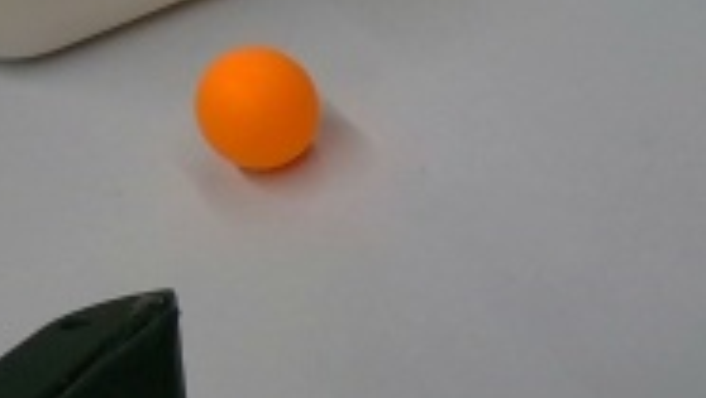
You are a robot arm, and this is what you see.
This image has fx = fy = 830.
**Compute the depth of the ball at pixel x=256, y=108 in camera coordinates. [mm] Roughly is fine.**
approximately 274 mm

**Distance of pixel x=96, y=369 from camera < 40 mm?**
no

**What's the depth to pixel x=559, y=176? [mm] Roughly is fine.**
approximately 272 mm

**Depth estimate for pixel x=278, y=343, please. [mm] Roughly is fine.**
approximately 243 mm

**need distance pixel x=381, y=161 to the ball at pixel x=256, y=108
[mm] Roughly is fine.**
approximately 46 mm

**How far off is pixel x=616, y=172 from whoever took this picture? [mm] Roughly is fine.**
approximately 269 mm

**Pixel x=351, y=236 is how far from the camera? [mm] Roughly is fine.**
approximately 268 mm

